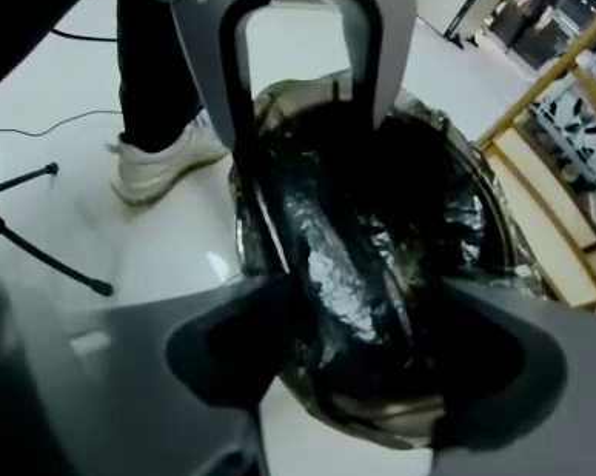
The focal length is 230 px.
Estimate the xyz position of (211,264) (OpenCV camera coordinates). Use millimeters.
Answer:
(-142, 46, 403)

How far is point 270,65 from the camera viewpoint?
599 millimetres

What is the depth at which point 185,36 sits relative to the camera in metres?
0.08

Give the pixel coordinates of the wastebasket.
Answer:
[405, 413]

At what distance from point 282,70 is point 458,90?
0.95 metres

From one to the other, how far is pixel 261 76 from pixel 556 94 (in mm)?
1422

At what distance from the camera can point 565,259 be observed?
394mm

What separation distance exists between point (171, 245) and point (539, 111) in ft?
5.21

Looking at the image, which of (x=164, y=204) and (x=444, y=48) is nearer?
(x=164, y=204)

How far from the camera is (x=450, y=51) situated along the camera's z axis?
106.5 cm

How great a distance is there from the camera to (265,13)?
708 mm

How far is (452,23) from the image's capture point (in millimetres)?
1033

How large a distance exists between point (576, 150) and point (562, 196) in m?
0.64

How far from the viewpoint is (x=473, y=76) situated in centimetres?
99.2

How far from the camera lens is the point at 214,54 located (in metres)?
0.09

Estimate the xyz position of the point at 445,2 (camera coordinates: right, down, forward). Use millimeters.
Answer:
(1079, -1805, 945)

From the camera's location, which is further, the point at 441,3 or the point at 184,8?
the point at 441,3

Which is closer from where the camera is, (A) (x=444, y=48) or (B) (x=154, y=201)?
(B) (x=154, y=201)
